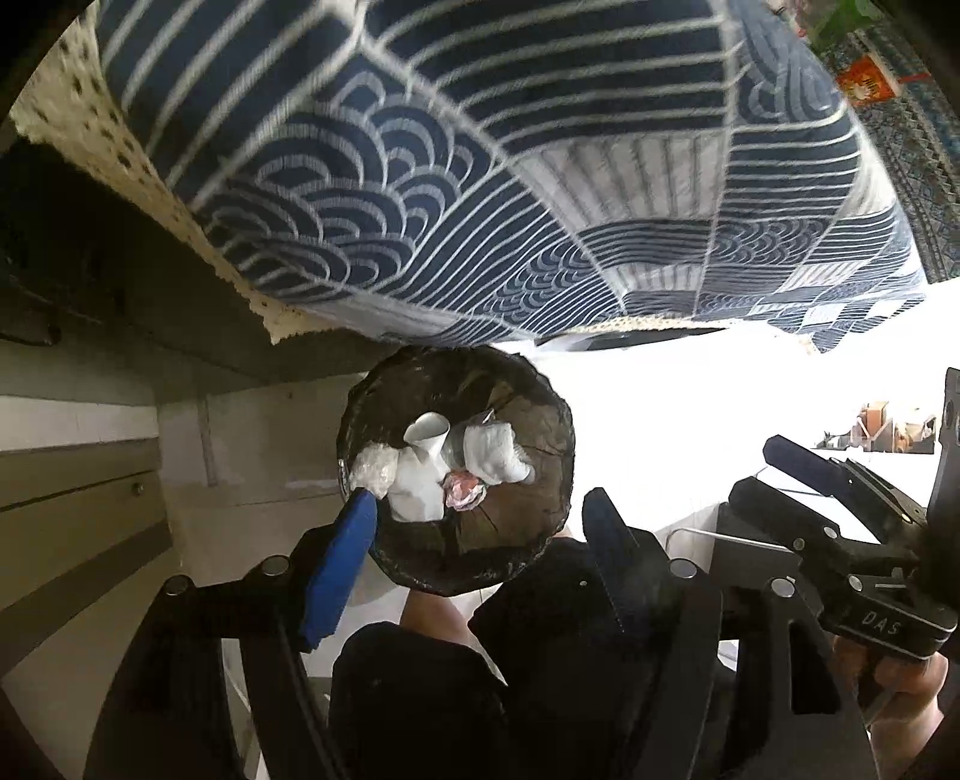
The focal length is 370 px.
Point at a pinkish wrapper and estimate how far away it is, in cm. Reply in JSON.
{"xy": [461, 489], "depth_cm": 42.1}
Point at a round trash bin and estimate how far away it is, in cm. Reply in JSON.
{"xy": [420, 384], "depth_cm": 39.8}
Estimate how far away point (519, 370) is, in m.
0.380
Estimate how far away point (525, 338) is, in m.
0.293
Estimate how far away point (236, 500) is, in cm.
71.9
